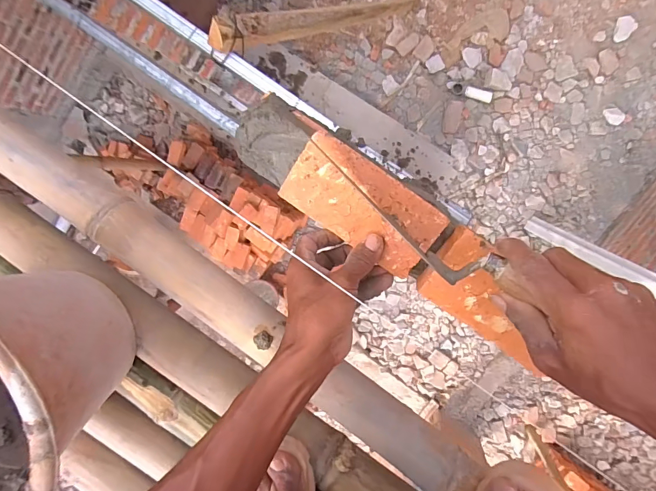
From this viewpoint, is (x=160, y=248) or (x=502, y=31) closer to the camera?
(x=160, y=248)

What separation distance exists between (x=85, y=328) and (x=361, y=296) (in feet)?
0.89

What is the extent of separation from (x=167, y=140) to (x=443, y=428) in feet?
8.58

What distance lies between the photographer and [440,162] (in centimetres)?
220.7

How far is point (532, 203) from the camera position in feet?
7.14

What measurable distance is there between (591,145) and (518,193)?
461 mm

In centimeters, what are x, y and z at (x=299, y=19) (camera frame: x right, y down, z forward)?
(-7.2, -58.4, 98.6)

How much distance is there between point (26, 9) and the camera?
79.34 inches

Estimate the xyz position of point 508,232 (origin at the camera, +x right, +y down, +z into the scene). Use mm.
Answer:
(1088, -77, 2245)

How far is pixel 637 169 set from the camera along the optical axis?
2.02 m

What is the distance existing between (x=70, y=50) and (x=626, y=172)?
10.658ft

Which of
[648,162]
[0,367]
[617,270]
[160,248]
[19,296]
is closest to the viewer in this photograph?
[0,367]

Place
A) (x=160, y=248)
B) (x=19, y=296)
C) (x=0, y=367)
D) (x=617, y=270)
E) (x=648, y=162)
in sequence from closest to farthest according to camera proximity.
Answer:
(x=0, y=367) → (x=19, y=296) → (x=160, y=248) → (x=617, y=270) → (x=648, y=162)

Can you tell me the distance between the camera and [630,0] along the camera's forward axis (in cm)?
197.0

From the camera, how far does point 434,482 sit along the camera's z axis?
42.0 centimetres

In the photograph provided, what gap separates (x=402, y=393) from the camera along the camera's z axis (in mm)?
2486

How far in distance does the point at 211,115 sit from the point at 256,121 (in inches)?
19.36

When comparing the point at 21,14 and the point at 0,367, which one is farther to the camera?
the point at 21,14

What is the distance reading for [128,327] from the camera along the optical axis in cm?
43.5

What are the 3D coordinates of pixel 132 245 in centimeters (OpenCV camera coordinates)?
(-22.5, -0.1, 45.6)

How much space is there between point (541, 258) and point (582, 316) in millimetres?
52

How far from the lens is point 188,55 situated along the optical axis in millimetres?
1312

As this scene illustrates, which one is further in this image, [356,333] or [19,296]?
[356,333]
